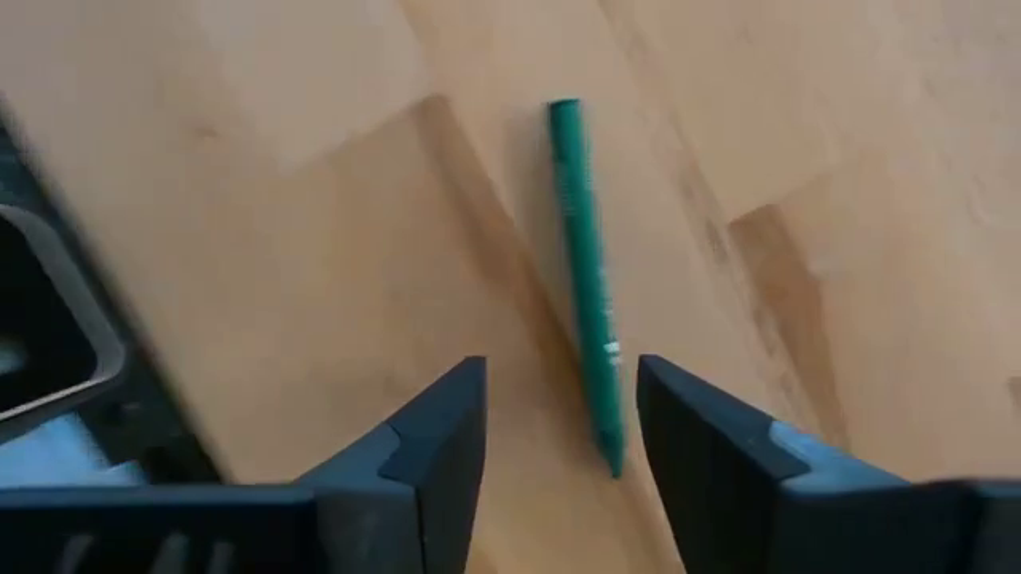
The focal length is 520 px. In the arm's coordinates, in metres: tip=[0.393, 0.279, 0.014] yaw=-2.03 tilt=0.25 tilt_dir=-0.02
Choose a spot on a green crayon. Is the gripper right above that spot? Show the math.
Green crayon: at (583, 279)
Spot straight below the gripper: (571, 358)
Offset right in the image: about 0.002 m
Offset up in the image: about 0.019 m
Image right, in the arm's axes = (cos(yaw), sin(yaw)) = (cos(-2.03), sin(-2.03)) = (-0.443, -0.896)
Image up, in the arm's axes = (-sin(yaw), cos(yaw)) = (0.896, -0.443)
Move = offset right * image right + offset up * image up = 0.002 * (-0.443, -0.896) + 0.019 * (0.896, -0.443) = (0.016, -0.010) m
Target = tip + move = (0.393, 0.279) + (0.016, -0.010) = (0.409, 0.269) m
Length of the move = sqrt(0.016^2 + (-0.010)^2) = 0.019 m
Lined up (within 0.02 m)? 0.019 < 0.02, so yes
